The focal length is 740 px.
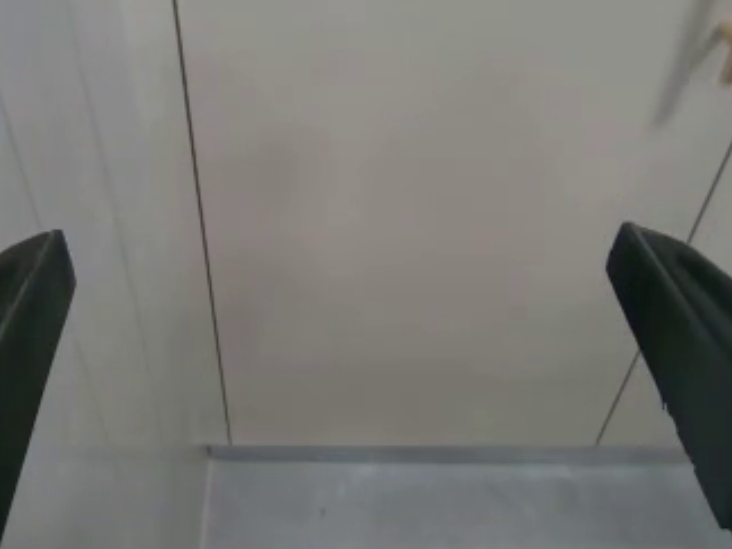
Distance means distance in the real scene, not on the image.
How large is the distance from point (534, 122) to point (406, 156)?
0.09 metres

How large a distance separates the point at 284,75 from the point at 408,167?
0.11 meters

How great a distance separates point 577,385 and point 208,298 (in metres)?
0.36

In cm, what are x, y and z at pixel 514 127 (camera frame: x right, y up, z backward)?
(10.0, 10.1, -51.4)

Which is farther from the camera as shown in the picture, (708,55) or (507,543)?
(507,543)

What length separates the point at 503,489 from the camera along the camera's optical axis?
2.899 ft

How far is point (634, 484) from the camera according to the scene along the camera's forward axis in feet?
2.92

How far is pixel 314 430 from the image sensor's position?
2.423 ft

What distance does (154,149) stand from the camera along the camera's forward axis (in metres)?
0.49

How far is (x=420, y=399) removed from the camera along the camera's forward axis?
0.71 m

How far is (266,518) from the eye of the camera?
2.715 ft

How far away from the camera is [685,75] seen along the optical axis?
502 millimetres

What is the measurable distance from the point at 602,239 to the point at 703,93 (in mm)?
130

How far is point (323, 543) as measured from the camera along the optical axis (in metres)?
0.82

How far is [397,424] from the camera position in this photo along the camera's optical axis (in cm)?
74.4

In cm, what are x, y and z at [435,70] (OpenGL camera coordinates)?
(4.3, 13.1, -47.8)

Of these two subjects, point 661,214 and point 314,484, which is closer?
point 661,214

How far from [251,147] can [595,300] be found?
0.32 m

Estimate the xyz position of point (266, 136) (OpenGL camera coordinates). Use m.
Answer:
(-0.068, 0.094, -0.494)

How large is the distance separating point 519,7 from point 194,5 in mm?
196

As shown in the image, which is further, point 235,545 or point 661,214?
point 235,545
